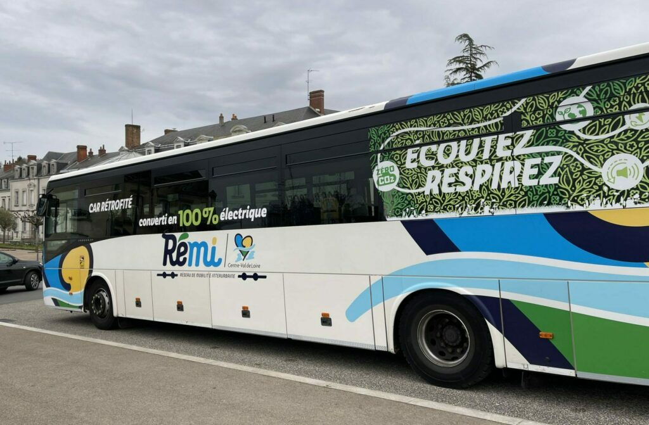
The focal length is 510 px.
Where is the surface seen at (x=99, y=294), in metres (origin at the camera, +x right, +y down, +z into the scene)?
(-4.42, 1.60, 9.91)

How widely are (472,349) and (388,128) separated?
263 cm

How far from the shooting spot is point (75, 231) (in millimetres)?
10352

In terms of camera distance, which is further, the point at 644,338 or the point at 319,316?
the point at 319,316

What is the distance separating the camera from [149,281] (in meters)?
8.89

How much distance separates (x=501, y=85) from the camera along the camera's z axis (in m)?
5.15

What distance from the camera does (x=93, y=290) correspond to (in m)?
10.1

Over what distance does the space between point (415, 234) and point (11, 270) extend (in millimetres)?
16740

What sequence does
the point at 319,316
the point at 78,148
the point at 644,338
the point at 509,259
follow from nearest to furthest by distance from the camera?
the point at 644,338 → the point at 509,259 → the point at 319,316 → the point at 78,148

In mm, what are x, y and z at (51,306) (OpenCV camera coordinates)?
(-5867, 2031, 10875)

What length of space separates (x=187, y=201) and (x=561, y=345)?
5.83 meters

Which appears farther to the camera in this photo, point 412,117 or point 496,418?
point 412,117

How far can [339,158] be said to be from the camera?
632cm

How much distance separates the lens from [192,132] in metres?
58.8

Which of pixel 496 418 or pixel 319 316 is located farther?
pixel 319 316

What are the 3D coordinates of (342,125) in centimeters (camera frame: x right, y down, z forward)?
(23, -109, 635)

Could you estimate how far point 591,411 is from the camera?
4.62m

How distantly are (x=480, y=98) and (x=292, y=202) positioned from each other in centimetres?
275

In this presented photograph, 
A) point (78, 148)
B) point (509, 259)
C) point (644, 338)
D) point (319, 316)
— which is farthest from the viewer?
point (78, 148)

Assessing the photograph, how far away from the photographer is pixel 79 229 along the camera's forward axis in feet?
33.7

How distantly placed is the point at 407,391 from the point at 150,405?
266 cm

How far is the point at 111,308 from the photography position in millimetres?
9680

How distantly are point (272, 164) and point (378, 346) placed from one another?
285 cm
